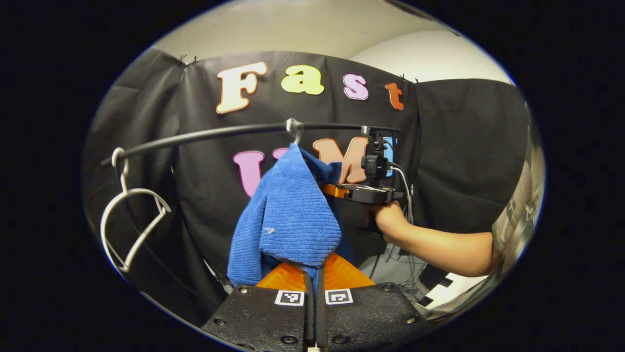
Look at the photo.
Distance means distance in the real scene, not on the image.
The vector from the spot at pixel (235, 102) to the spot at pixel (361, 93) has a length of 28 in.
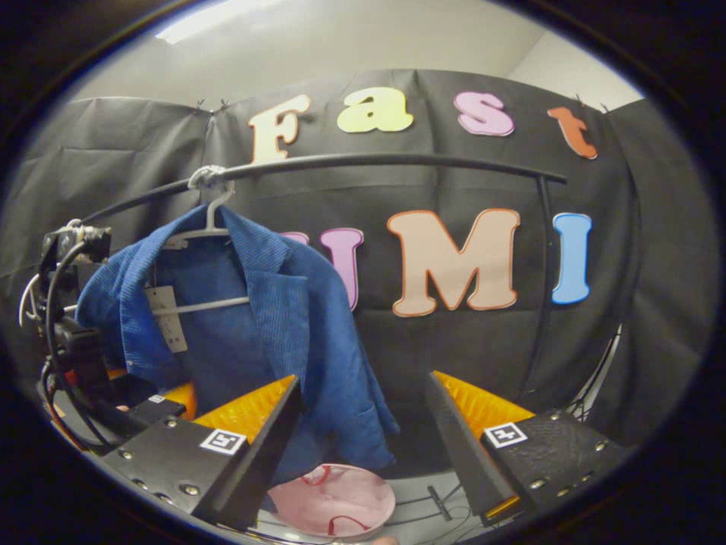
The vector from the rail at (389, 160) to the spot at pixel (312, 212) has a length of 17 in.
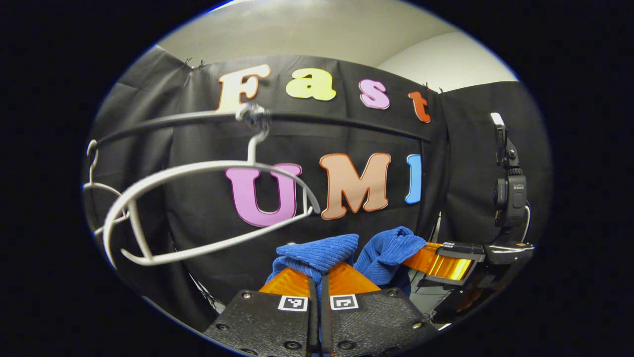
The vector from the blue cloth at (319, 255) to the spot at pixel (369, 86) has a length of 35 in.
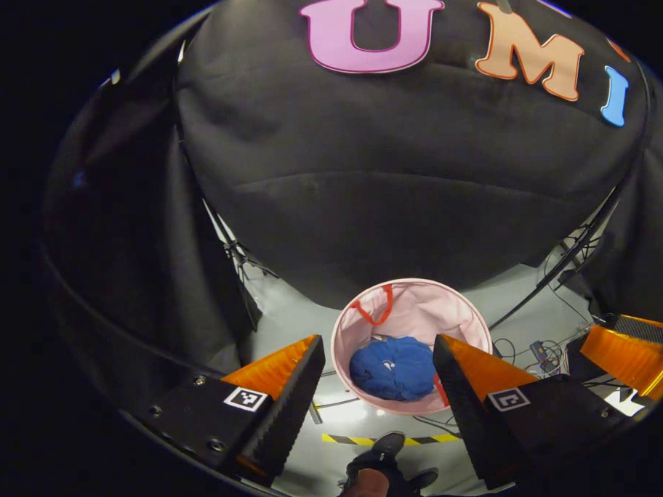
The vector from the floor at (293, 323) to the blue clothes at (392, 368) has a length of 24 in.
